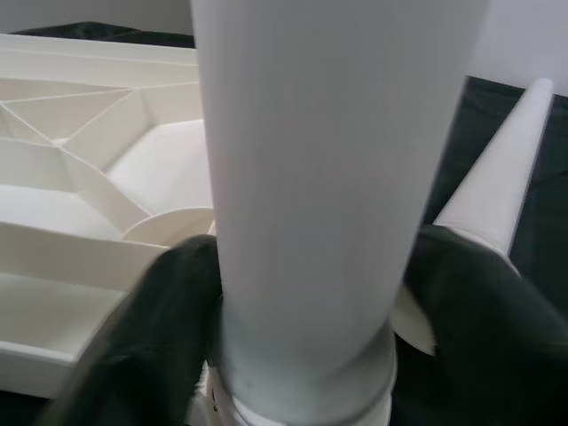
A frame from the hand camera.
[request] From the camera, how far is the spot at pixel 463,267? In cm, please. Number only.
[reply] 6.8
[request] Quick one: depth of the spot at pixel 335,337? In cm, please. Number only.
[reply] 6.5
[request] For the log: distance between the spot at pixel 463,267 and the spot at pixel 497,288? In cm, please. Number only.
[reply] 0.7
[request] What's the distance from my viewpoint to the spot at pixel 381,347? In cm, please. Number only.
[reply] 7.4
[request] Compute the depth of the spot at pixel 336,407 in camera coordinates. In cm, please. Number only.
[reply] 7.3
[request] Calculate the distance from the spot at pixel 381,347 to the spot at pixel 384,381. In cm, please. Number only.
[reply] 0.9
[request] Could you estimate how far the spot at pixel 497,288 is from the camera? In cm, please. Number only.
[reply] 6.2
